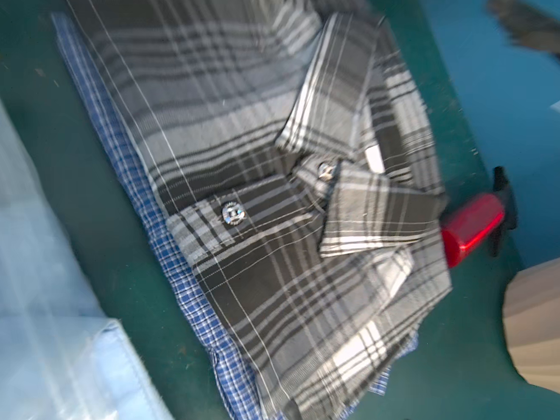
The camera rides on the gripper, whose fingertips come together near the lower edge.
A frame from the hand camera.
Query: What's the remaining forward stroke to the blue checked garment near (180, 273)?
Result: Approx. 86 mm
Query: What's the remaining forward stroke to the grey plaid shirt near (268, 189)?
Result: Approx. 110 mm
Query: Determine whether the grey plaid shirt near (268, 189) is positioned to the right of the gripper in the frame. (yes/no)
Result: No
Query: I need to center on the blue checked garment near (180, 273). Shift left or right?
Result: Left
